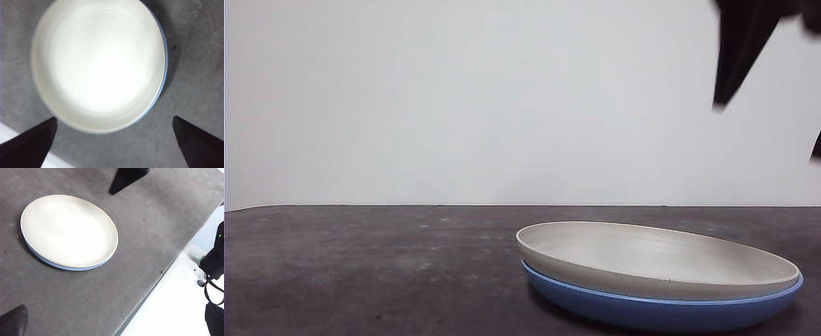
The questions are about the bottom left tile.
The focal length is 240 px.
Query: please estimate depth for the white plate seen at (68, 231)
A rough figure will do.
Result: 53 cm
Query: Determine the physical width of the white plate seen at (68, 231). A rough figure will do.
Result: 21 cm
